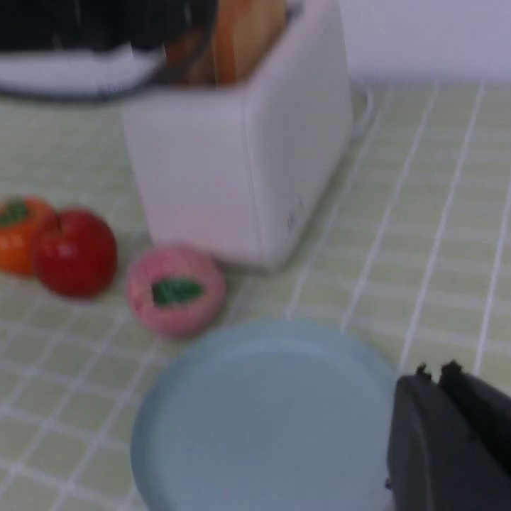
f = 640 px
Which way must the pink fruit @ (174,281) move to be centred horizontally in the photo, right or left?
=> right
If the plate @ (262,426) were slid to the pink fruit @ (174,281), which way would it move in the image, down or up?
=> up
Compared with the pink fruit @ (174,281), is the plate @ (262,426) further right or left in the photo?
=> right
